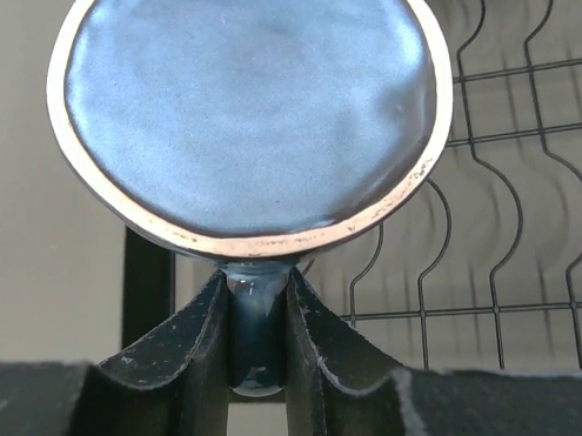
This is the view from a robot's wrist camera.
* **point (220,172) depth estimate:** 99 mm
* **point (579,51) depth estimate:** 266 mm
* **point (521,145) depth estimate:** 265 mm
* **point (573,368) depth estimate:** 239 mm
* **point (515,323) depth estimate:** 249 mm
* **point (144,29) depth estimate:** 107 mm
